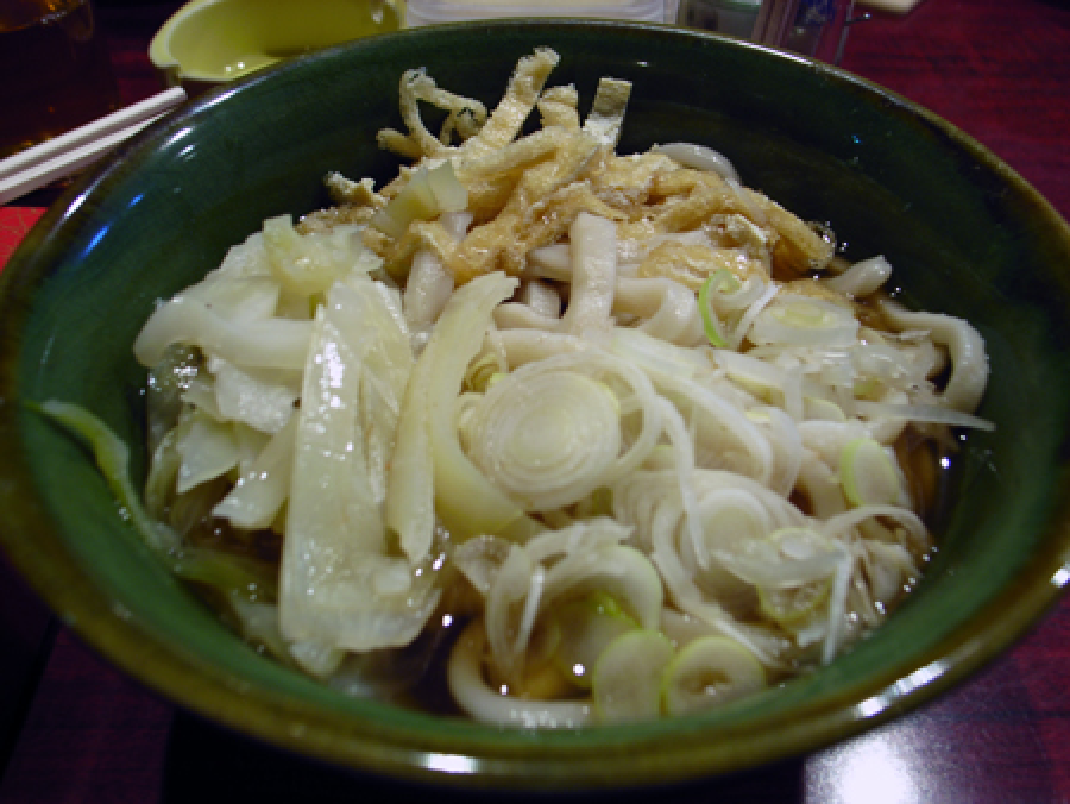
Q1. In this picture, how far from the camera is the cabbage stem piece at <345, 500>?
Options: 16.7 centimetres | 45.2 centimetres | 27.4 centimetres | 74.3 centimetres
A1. 16.7 centimetres

